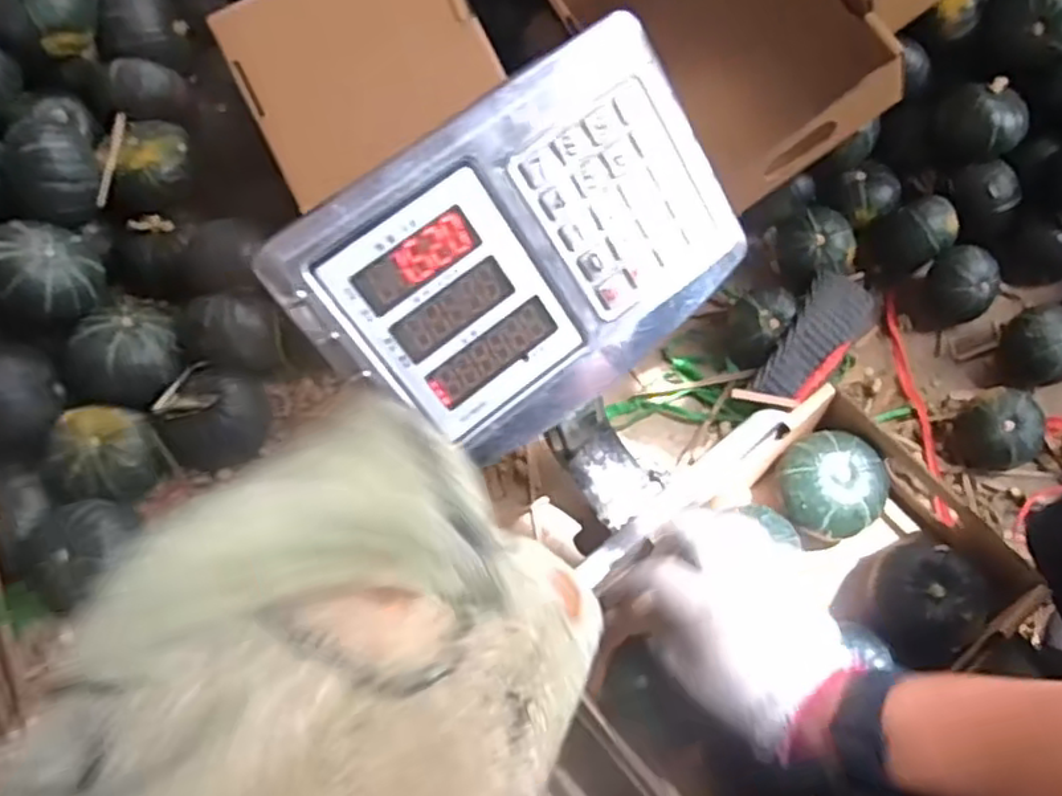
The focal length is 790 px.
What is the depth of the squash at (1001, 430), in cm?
73.8
